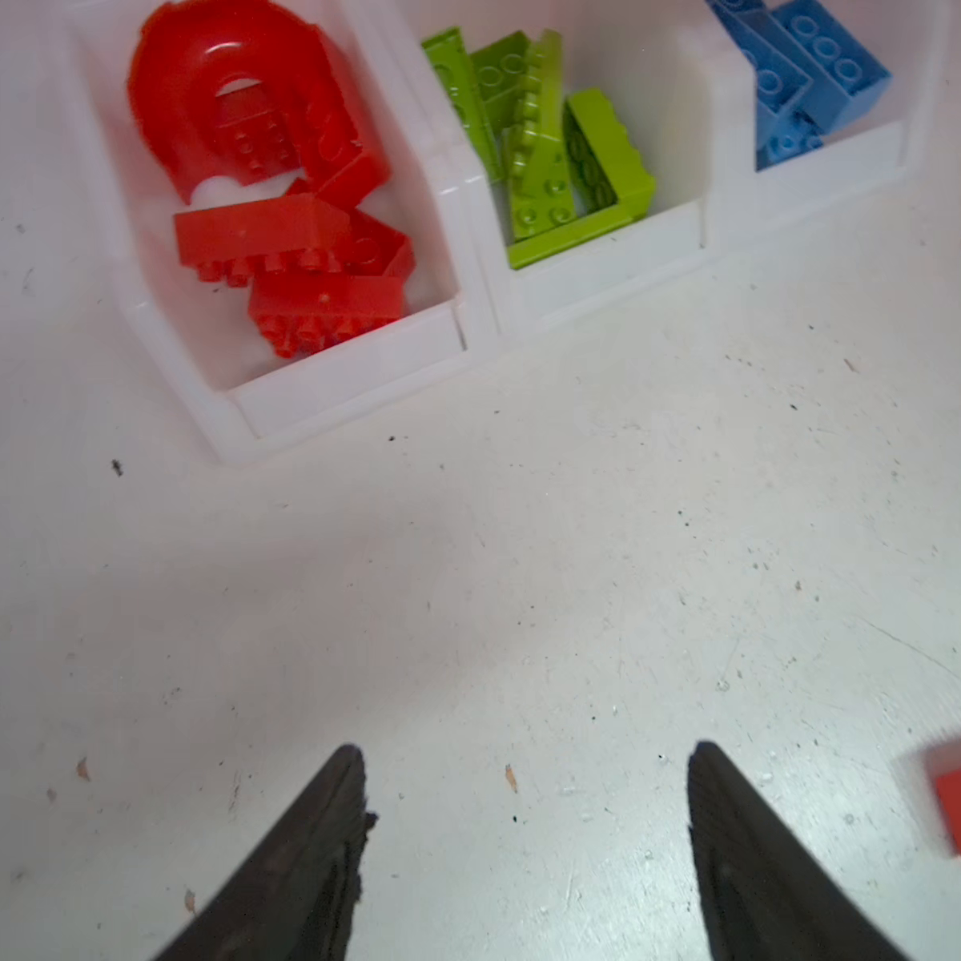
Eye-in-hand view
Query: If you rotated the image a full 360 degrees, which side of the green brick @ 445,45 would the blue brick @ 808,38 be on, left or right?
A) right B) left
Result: A) right
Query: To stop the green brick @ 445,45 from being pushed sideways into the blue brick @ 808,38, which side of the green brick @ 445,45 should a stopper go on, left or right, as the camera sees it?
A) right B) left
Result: A) right
